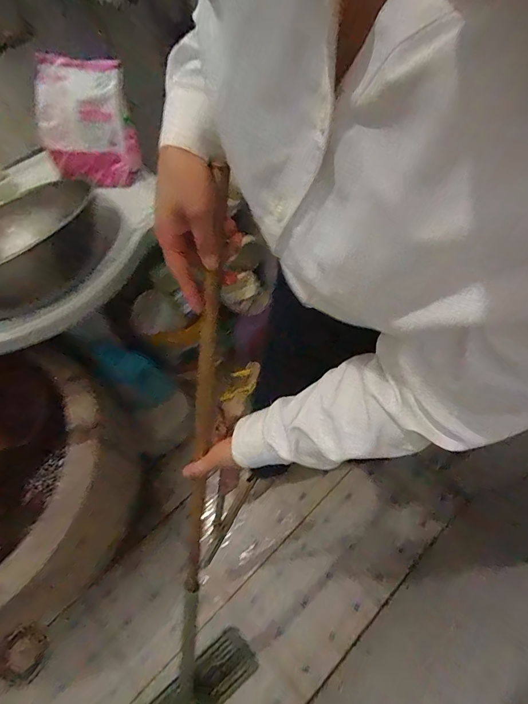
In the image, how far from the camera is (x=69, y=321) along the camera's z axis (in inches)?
26.10

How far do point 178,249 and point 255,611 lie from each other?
1.028m

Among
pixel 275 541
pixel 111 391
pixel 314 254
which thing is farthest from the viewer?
pixel 275 541

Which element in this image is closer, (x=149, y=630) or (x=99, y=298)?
(x=99, y=298)

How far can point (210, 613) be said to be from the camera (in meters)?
1.027

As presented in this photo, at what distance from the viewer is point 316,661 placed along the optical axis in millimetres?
979

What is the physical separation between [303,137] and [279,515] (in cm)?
111.4

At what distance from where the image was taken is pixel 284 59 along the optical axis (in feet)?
0.674

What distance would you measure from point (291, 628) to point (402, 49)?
47.58 inches

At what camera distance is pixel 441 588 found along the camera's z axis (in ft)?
3.178

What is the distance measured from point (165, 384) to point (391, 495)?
75.5cm

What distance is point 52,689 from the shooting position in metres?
0.975

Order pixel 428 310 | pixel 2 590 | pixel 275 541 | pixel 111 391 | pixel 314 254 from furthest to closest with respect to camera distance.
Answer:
1. pixel 275 541
2. pixel 111 391
3. pixel 2 590
4. pixel 314 254
5. pixel 428 310

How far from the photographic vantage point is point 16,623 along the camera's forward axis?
1.027 m

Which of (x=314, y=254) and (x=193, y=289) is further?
(x=193, y=289)

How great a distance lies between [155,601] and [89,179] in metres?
1.070

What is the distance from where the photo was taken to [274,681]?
961mm

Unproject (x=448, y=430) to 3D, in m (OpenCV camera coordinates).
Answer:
(0.152, 0.065, 0.317)

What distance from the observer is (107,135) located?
732 millimetres

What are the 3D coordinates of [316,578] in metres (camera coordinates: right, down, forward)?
(0.148, 0.632, 1.070)

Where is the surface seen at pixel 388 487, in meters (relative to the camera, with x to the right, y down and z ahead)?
(0.376, 0.411, 1.159)

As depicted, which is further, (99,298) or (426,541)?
(426,541)

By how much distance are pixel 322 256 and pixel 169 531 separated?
3.661ft
